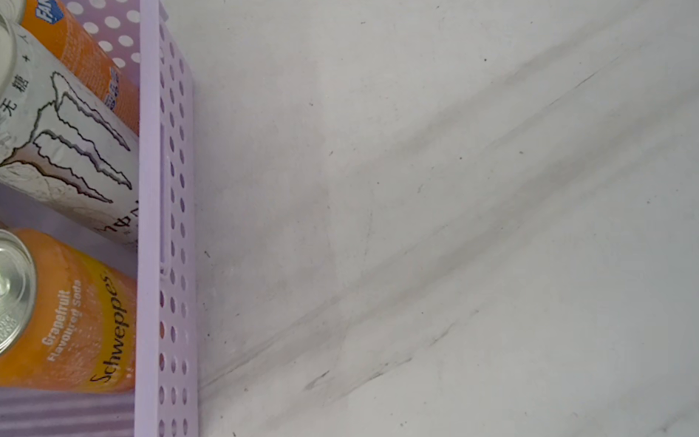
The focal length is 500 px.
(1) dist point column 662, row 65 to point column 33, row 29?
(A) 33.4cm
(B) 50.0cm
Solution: A
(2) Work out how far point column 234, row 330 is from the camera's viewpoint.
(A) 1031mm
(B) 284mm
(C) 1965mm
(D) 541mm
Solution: B
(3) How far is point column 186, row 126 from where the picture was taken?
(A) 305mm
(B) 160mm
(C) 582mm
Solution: A
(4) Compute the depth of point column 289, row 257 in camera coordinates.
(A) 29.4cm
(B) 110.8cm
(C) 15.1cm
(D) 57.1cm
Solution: A
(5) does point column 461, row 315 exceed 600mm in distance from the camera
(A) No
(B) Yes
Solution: A
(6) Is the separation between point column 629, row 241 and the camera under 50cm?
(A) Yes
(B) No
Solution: A
